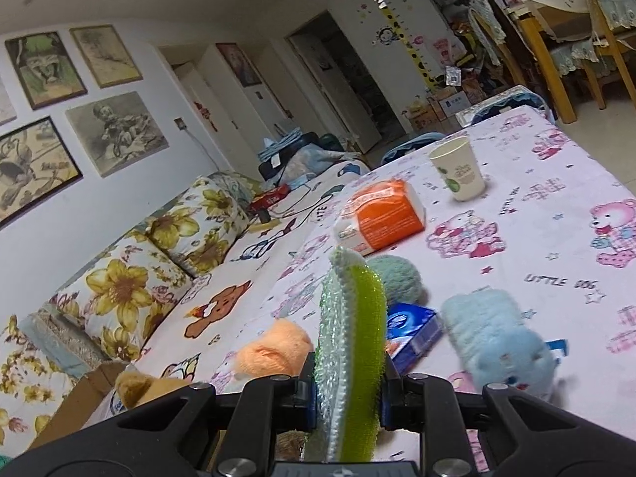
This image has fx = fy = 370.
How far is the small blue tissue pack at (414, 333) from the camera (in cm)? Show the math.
Actual size ~ 4.8 cm
Opposite edges: (413, 365), (415, 305)
Size in the image = sqrt((415 - 413)**2 + (365 - 305)**2) = 60 px
Depth = focal length * actual size / size in the image = 370 * 4.8 / 60 = 29.6 cm
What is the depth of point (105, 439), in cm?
5.6
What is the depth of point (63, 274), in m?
1.128
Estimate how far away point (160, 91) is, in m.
1.856
